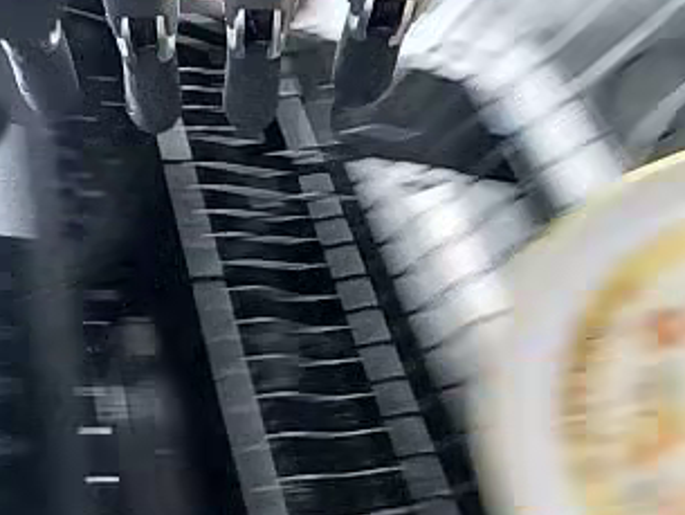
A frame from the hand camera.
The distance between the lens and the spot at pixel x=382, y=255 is 19 in.
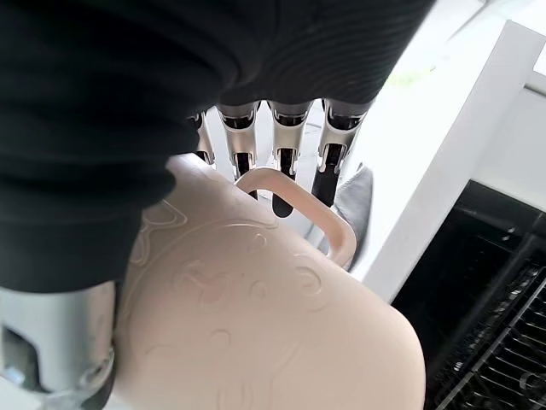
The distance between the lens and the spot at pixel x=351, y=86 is 3 in.
